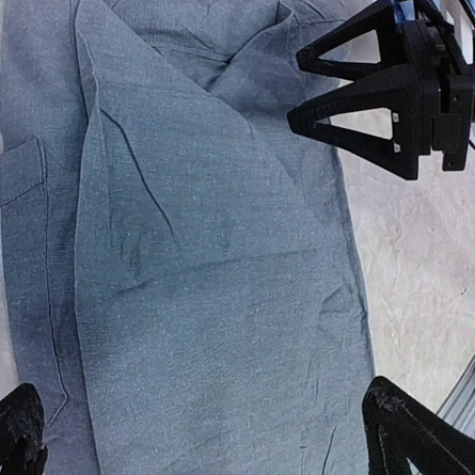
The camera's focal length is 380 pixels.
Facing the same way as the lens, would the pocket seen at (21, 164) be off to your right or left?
left

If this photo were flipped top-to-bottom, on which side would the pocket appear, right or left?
left

